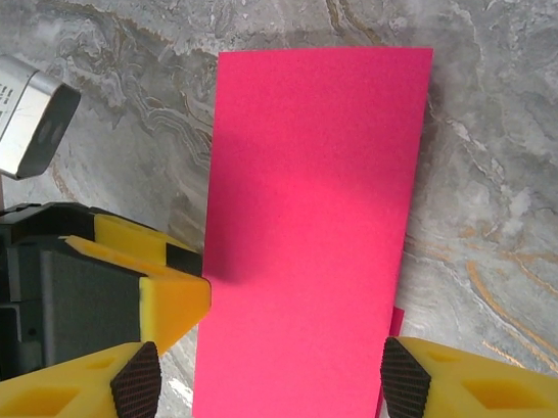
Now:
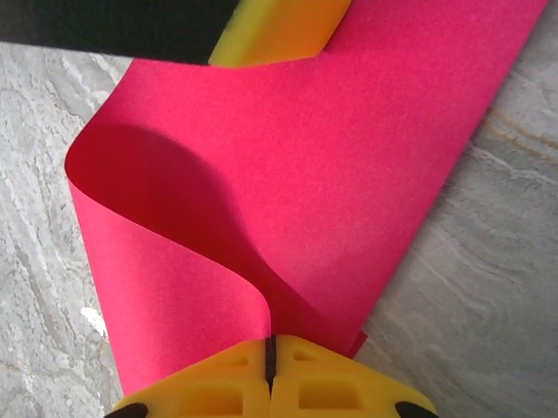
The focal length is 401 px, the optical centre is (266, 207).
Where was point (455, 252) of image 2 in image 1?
[402, 302]
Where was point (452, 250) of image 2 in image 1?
[400, 301]
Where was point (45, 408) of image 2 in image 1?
out of view
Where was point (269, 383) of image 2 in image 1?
on the gripper
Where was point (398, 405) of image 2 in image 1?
on the gripper
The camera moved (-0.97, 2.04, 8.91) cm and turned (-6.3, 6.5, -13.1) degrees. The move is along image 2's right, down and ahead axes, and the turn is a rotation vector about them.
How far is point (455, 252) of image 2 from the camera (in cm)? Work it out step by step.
In image 1: (402, 302)
Lens distortion: small
With the camera's turn undone = (402, 302) rotated by (6.3, -6.5, 13.1) degrees = (332, 276)
Disparity in x = 332 − 455 = -123 px
Pixels from centre = 332 − 266 = 66 px
Depth = (focal length × move right − pixels from centre × move ahead) ÷ disparity = (401 × (-0.97) − 66 × 8.91) ÷ (-123) = (-388.97 − 588.06) ÷ (-123) = -977.03 ÷ (-123) = 7.9 cm
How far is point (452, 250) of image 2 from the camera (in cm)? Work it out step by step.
In image 1: (400, 301)
Lens distortion: small
With the camera's turn undone = (400, 301) rotated by (6.3, -6.5, 13.1) degrees = (331, 275)
Disparity in x = 331 − 452 = -121 px
Pixels from centre = 331 − 266 = 65 px
Depth = (focal length × move right − pixels from centre × move ahead) ÷ disparity = (401 × (-0.97) − 65 × 8.91) ÷ (-121) = (-388.97 − 579.15) ÷ (-121) = -968.12 ÷ (-121) = 8.0 cm
